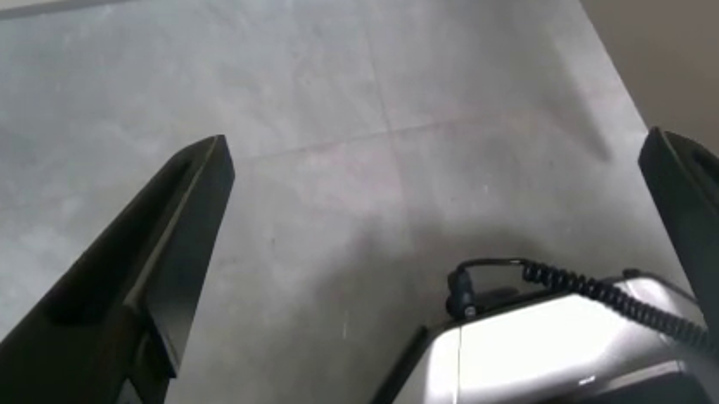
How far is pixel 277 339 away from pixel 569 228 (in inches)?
17.61

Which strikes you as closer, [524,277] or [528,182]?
[524,277]

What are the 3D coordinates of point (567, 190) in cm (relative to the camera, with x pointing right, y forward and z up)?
(31.3, 82.2, 1.8)

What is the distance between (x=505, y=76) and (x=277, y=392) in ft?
1.84

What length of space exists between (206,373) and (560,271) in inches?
19.10

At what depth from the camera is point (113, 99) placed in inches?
32.25

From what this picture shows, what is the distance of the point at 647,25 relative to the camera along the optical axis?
2.097 ft

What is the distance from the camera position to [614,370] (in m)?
0.55

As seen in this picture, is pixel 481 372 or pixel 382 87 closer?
pixel 481 372

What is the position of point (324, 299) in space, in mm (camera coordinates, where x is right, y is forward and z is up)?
(-48, 786, -133)

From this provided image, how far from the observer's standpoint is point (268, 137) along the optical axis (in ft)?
2.69

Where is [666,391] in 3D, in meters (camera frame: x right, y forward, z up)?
(0.306, 0.544, -0.189)

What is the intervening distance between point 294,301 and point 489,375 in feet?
1.08

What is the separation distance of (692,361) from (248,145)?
61.2cm

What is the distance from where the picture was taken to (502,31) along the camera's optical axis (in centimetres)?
84.8

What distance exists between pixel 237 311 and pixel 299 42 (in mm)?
399

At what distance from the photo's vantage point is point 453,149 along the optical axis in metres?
0.83

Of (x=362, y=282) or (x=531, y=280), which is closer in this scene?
(x=531, y=280)

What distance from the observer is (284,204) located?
2.650ft

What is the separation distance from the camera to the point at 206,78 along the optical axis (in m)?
0.83

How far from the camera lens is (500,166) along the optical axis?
82.6 centimetres
